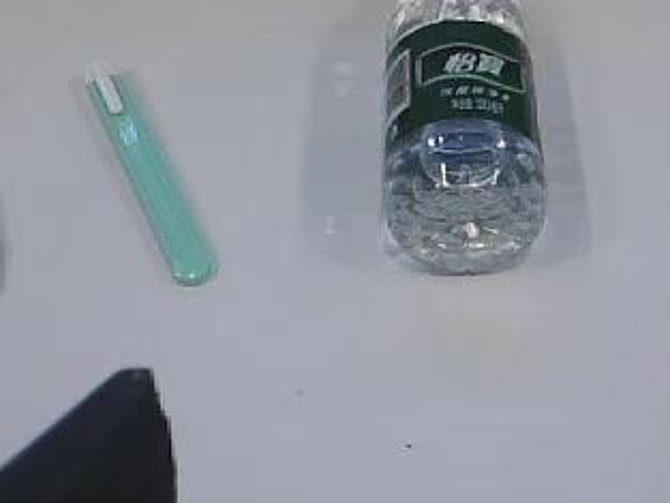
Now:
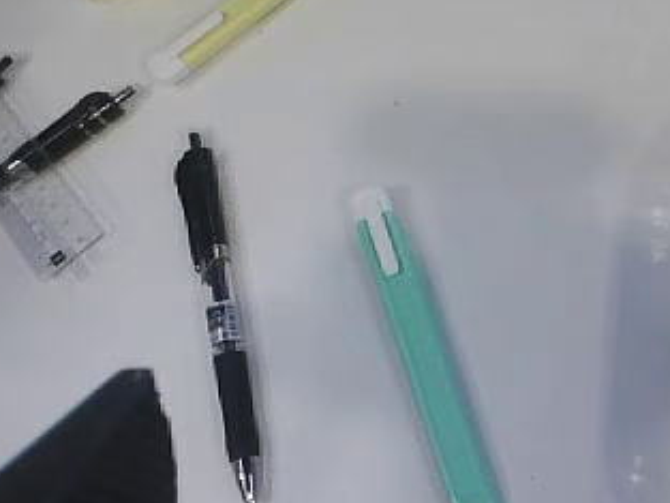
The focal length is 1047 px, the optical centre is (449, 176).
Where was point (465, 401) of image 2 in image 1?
[184, 199]
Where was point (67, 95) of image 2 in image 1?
out of view
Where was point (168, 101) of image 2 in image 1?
out of view
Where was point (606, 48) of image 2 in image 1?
out of view
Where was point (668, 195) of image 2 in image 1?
[349, 54]
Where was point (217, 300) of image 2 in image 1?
out of view
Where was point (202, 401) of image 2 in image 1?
out of view
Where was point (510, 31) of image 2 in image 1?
out of view
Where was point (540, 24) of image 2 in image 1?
out of view
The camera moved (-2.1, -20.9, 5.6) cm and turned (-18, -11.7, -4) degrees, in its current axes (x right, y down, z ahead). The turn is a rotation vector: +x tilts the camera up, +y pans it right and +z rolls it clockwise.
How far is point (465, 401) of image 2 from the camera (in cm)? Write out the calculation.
Match in image 1: (184, 199)
Lens distortion: small
Without the rotation = (184, 199) rotated by (18, 11.7, 4) degrees = (409, -147)
Parallax in y = -147 − 401 = -548 px
Pixels from centre = -147 − 176 = -323 px
Depth = (focal length × move down − pixels from centre × move ahead) / parallax = (1047 × (-20.9) − (-323) × 5.6) / (-548) = (-21882.3 − (-1808.8)) / (-548) = -20073.5 / (-548) = 36.6 cm
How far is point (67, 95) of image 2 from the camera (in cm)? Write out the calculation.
Match in image 1: out of view, so can't triangulate
Depth ≈ 44.7 cm
